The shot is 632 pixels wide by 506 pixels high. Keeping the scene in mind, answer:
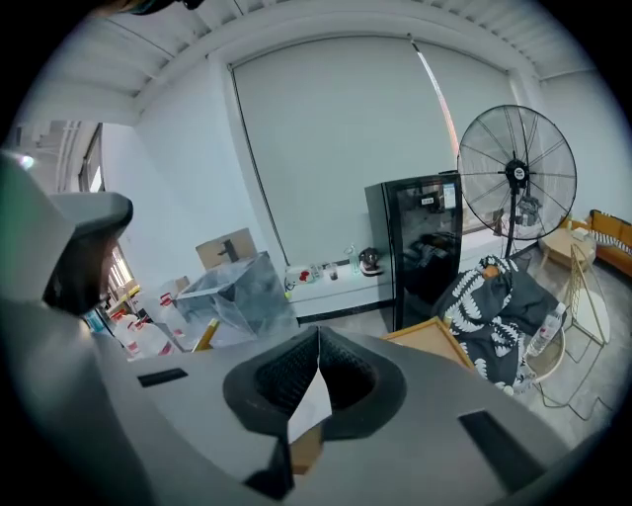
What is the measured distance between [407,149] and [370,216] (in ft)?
2.34

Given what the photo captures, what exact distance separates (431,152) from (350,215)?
922 millimetres

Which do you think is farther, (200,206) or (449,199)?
(200,206)

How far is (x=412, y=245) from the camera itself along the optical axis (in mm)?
619

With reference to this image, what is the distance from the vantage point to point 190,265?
119.2cm

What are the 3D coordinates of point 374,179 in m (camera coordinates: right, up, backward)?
(0.444, 0.601, -1.072)

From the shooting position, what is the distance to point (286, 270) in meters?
1.29

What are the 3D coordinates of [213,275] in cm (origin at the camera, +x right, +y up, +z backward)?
(-82.1, -16.0, -101.7)

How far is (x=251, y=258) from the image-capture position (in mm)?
1001

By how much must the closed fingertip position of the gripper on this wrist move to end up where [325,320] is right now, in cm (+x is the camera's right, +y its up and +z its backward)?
(6.8, -58.2, -125.6)

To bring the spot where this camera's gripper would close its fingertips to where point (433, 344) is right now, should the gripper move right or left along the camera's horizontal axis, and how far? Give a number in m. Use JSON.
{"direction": "right", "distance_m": 0.295}

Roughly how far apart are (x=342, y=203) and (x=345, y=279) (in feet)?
2.06

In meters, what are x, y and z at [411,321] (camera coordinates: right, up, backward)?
(0.602, -0.437, -0.834)

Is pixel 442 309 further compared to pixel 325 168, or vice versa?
pixel 325 168

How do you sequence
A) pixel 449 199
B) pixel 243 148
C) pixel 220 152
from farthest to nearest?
pixel 243 148 → pixel 220 152 → pixel 449 199

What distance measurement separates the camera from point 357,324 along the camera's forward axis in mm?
1231

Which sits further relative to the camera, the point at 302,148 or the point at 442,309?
the point at 302,148

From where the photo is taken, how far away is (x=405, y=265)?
2.178 ft

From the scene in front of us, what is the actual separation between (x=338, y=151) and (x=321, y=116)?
32.5 cm

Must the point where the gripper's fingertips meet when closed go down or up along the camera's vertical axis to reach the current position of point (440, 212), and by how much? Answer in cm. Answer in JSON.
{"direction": "up", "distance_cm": 24.1}

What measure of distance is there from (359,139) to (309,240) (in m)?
0.93

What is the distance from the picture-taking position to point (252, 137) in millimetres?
985

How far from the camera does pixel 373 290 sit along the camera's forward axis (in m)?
1.21

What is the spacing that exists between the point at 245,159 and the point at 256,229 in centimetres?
56.2

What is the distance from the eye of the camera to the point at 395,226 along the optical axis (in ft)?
1.95

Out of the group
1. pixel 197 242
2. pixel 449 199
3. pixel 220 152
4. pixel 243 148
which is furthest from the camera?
pixel 197 242

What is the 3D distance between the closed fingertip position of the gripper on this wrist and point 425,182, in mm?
699
